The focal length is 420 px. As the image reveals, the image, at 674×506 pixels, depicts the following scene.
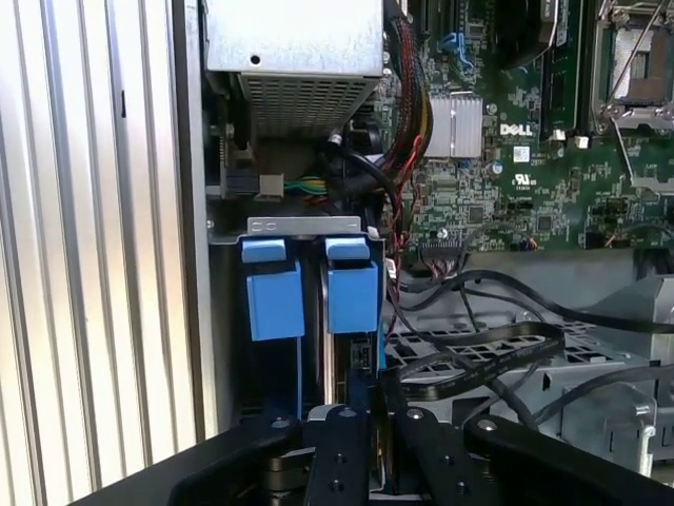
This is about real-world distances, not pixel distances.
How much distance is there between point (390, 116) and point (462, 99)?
0.180 ft

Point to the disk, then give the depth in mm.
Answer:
(353,300), 168 mm

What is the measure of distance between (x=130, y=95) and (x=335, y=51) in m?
0.208

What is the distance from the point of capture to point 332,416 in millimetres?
107

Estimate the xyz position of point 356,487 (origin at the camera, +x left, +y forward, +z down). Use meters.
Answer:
(-0.004, 0.076, 0.042)

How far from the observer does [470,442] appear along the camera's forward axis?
9.6 cm

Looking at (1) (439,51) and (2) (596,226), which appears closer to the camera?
(1) (439,51)

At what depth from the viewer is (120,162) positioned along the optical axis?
0.294 meters

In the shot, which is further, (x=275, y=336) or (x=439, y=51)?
(x=439, y=51)

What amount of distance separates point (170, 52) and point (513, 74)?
24.9 centimetres

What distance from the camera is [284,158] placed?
0.942ft

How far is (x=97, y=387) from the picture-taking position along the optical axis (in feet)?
1.001

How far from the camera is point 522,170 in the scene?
31.8cm

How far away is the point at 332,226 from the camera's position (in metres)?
0.164

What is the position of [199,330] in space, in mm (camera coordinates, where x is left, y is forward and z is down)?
(49, 150, 26)

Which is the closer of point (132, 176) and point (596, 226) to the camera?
point (132, 176)

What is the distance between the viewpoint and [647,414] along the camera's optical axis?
0.639ft

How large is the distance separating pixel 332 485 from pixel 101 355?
0.286 metres
